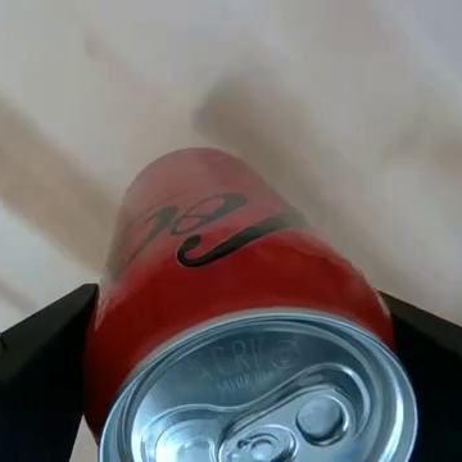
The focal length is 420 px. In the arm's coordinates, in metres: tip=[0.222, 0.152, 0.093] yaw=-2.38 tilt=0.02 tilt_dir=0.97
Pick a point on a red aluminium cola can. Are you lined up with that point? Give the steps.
Red aluminium cola can: at (247, 347)
Spot straight below the gripper: (233, 303)
Offset right in the picture ~ -0.001 m
Offset up in the picture ~ 0.015 m (measured parallel to the ground, though from here the point appears below the landing spot)
Picture right, in the arm's axes = (cos(yaw), sin(yaw)) = (cos(-2.38), sin(-2.38)) = (-0.724, -0.690)
Picture up, in the arm's axes = (-sin(yaw), cos(yaw)) = (0.690, -0.724)
Move = offset right * picture right + offset up * picture up = -0.001 * (-0.724, -0.690) + 0.015 * (0.690, -0.724) = (0.011, -0.010) m
Target = tip + move = (0.222, 0.152) + (0.011, -0.010) = (0.233, 0.142) m
Length of the move = sqrt(0.011**2 + (-0.010)**2) = 0.015 m
Lined up (within 0.02 m)? 0.015 < 0.02, so yes
